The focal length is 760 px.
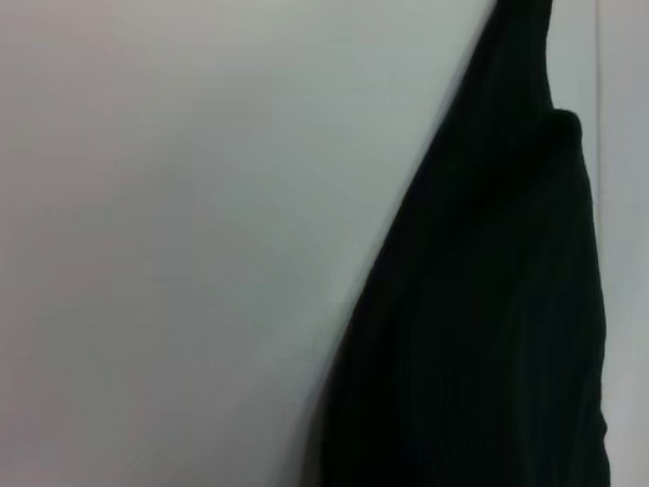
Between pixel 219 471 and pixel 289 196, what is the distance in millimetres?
51

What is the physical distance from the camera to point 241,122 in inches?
4.93

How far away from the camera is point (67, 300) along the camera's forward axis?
98 millimetres

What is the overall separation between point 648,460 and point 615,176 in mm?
499

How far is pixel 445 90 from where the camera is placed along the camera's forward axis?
20.0 centimetres

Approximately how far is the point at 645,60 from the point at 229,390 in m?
0.41

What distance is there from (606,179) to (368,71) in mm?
278

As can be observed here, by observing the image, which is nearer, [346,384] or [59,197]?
[59,197]

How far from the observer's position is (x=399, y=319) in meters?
0.18

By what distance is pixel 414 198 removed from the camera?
0.19 m

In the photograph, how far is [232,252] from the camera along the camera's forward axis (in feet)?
0.42

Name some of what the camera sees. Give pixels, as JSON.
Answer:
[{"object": "shirt", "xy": [488, 375]}]

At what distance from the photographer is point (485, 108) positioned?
0.705 feet

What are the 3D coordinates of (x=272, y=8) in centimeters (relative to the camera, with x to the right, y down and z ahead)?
(-0.9, -3.9, 12.9)

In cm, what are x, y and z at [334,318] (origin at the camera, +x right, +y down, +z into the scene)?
(0.2, 1.6, 16.2)

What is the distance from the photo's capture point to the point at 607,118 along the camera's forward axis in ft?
1.25

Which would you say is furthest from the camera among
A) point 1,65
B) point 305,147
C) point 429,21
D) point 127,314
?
point 429,21

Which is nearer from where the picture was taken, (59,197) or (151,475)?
(59,197)
